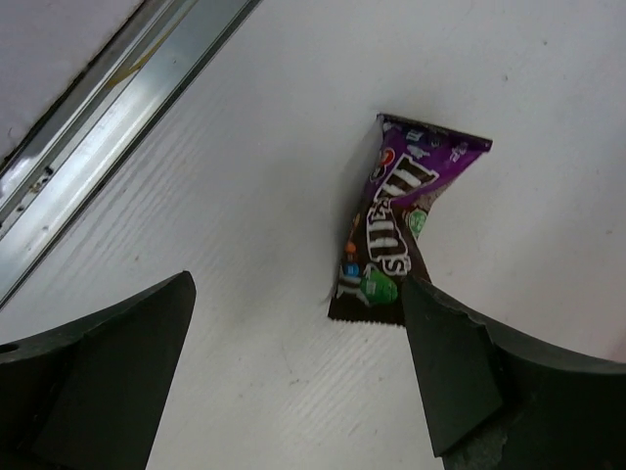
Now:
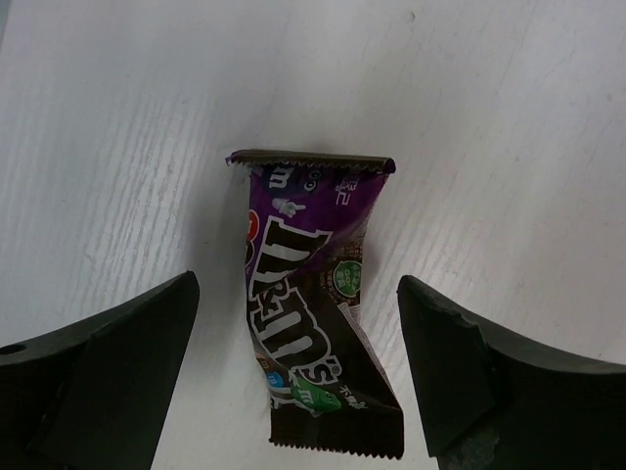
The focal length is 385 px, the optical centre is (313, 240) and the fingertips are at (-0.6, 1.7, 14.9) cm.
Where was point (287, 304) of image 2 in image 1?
[388, 216]
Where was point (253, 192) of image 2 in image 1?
[393, 138]
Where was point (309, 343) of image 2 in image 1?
[395, 243]
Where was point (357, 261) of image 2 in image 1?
[425, 213]
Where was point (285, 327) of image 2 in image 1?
[383, 228]
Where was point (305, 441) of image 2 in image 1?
[358, 320]
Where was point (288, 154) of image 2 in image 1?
[422, 123]
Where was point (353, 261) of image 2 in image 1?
[422, 212]
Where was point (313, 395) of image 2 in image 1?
[377, 287]
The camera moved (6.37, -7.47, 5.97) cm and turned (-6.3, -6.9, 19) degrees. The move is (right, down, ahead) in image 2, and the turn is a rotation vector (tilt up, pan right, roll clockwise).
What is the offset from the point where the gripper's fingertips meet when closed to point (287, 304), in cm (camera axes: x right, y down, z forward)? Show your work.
Match in image 1: (388, 216)
Lens distortion: small
With the camera's turn undone = (388, 216) rotated by (6.3, 6.9, -19) degrees = (419, 140)
Parallax in y = 140 - 304 = -164 px
Pixels from centre = 140 - 240 = -100 px
Depth = (focal length * move down - pixels from centre * move ahead) / parallax = (385 * (-7.47) - (-100) * 5.97) / (-164) = (-2875.95 - (-597)) / (-164) = -2278.95 / (-164) = 13.9 cm
Right of the camera = (x - centre x) * depth / focal length = (287 - 313) * 13.9 / 385 = -0.9 cm
Down from the camera = (y - centre y) * depth / focal length = (304 - 240) * 13.9 / 385 = 2.3 cm
From the fingertips = (right, down, depth) - fingertips = (-0.9, 2.3, 13.9) - (-0.6, 1.7, 14.9) = (-0.3, 0.6, -1.0) cm
Between the fingers? yes
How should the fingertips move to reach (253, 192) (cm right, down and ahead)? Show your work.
Match in image 1: (393, 138)
Lens distortion: small
With the camera's turn undone = (393, 138) rotated by (6.3, 6.9, -19) degrees = (398, 58)
Parallax in x = 398 - 253 = 145 px
Pixels from centre = 398 - 313 = 85 px
Depth = (focal length * move right - pixels from centre * move ahead) / parallax = (385 * 6.37 - 85 * 5.97) / 145 = (2452.45 - 507.45) / 145 = 1945 / 145 = 13.4 cm
Right of the camera = (x - centre x) * depth / focal length = (253 - 313) * 13.4 / 385 = -2.1 cm
Down from the camera = (y - centre y) * depth / focal length = (192 - 240) * 13.4 / 385 = -1.7 cm
From the fingertips = (right, down, depth) - fingertips = (-2.1, -1.7, 13.4) - (-0.6, 1.7, 14.9) = (-1.5, -3.4, -1.5) cm
Between the fingers? no
